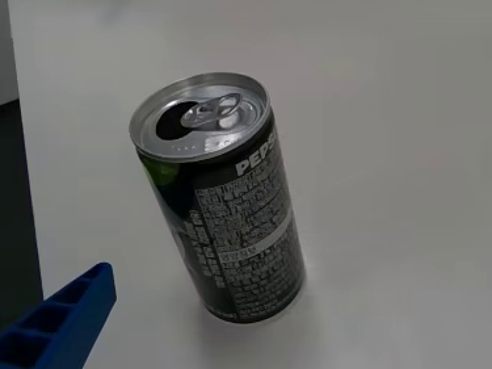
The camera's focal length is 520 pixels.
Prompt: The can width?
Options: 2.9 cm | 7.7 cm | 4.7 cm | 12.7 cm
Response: 4.7 cm

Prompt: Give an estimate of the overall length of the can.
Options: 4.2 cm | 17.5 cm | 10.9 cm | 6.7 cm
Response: 10.9 cm

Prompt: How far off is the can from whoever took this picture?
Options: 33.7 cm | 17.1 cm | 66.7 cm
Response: 17.1 cm

